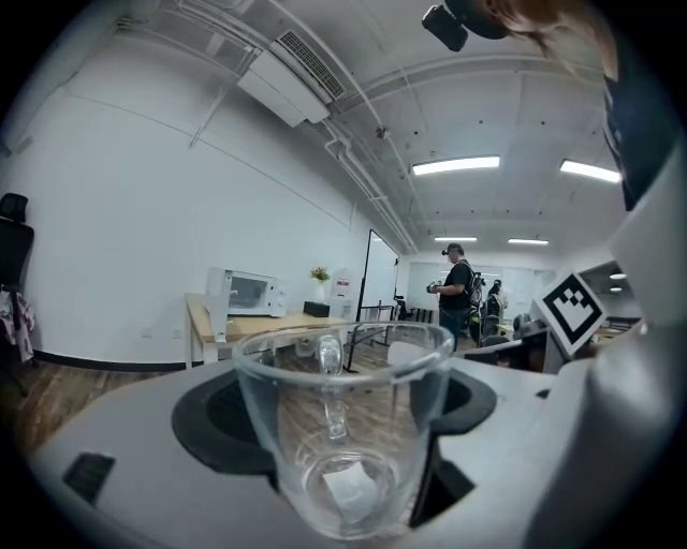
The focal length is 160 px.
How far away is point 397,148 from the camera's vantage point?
2508mm

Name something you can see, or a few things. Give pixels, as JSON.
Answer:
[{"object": "cup", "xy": [340, 428]}]

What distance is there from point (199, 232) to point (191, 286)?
497 millimetres

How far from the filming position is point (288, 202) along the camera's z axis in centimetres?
193.2

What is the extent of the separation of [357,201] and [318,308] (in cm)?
279.8

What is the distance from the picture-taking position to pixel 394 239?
5.27m

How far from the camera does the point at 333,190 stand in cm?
264.2

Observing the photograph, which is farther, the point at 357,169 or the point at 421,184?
the point at 421,184

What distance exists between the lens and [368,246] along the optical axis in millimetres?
1805

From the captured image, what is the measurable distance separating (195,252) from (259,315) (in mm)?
924

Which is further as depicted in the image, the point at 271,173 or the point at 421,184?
the point at 421,184

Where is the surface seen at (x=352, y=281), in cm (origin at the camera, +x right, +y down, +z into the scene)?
(16.6, 12.5, 275.6)

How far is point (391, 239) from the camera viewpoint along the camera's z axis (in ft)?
16.44

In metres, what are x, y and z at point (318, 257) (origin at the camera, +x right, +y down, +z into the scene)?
(-0.374, -0.249, 2.431)

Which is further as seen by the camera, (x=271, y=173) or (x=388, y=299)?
(x=388, y=299)

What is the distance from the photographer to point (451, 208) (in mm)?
4157

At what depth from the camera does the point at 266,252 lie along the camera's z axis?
68.88 inches

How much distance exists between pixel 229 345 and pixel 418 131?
3.51 meters
